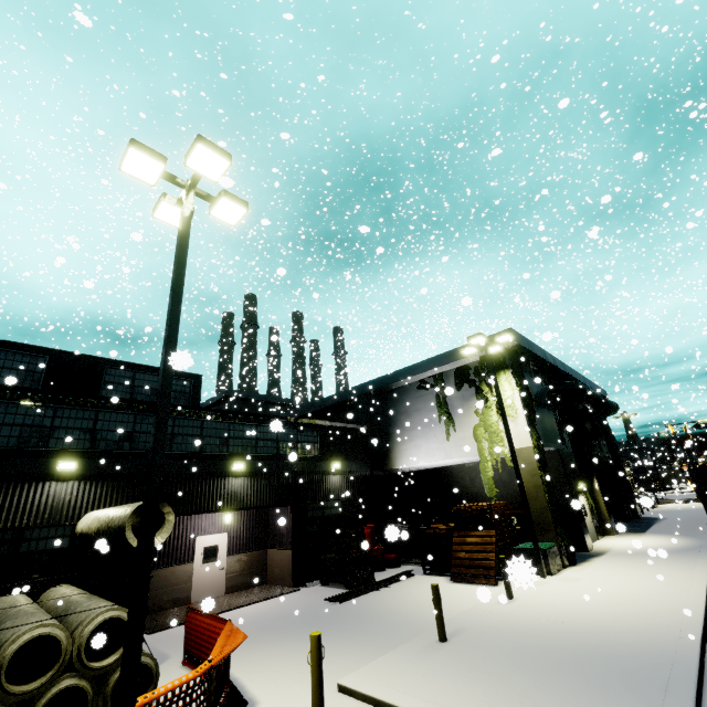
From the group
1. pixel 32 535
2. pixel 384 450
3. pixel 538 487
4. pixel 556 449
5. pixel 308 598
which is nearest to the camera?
pixel 32 535

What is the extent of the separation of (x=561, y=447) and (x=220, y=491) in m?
17.7

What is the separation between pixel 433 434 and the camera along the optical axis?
2067 centimetres

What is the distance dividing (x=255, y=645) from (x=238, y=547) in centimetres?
759

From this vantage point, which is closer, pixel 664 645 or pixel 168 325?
pixel 168 325

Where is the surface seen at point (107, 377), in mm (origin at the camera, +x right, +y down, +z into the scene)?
(-11277, 1090, 16219)

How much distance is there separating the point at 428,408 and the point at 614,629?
13475 millimetres

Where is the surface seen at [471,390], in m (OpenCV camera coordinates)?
(6.53, 2.05, 19.61)

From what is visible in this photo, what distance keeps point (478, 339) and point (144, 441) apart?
14.8 meters

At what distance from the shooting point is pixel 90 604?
7.72 meters

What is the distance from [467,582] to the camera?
14.2 m

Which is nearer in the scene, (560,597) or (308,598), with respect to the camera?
(560,597)

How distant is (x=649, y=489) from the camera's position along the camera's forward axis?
69875mm

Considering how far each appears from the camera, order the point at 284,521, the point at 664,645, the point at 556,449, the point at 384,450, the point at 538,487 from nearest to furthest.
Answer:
the point at 284,521 → the point at 664,645 → the point at 538,487 → the point at 556,449 → the point at 384,450

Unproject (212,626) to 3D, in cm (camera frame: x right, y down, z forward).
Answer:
(-328, 636, 823)

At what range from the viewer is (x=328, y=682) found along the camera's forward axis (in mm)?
7406

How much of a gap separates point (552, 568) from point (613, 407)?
2115 centimetres

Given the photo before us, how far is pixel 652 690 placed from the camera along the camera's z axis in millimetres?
5824

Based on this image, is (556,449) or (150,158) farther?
(556,449)

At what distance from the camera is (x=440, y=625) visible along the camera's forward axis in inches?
338

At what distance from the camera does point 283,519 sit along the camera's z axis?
4594mm

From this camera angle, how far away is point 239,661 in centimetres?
885

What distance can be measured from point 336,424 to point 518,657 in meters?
14.4
